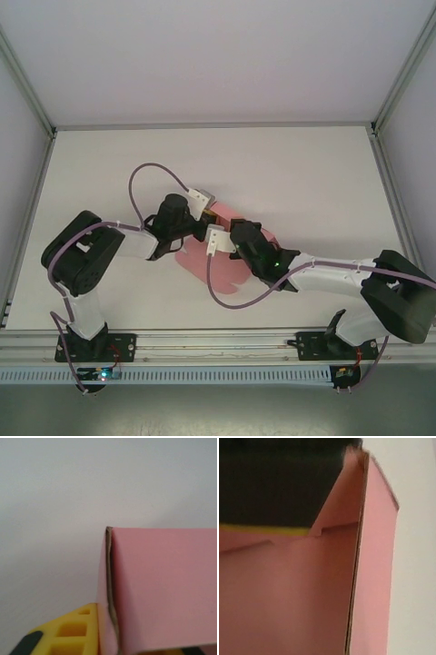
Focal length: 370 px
Prompt: Estimate depth: the paper box at <272, 625>. Use a full sentence.
Response: Looking through the camera, the paper box at <272, 625> is about 17.2 centimeters away.

Prompt: in the picture how much farther away the surface at <395, 567> is than the surface at <233, 451>
Use a full sentence.
Response: Along the optical axis, the surface at <395, 567> is offset behind the surface at <233, 451> by 28.6 centimeters.

Prompt: Give the range difference of the surface at <380, 459> relative to the surface at <246, 574>. Use a full sentence.
Response: Seen from the camera, the surface at <380, 459> lies further off than the surface at <246, 574> by about 16.8 centimeters.

Prompt: The surface at <228, 547> further away than the surface at <423, 563>? (yes/no)
Response: No

Prompt: What's the distance from my viewpoint to the surface at <392, 642>? Use a full sentence.
Response: The z-distance from the camera to the surface at <392, 642> is 34.9 centimeters.

Prompt: Give an estimate of the distance between the paper box at <272, 625> and the surface at <228, 547>. Use a full sentence.
Response: The straight-line distance between the paper box at <272, 625> and the surface at <228, 547> is 5.8 centimeters.

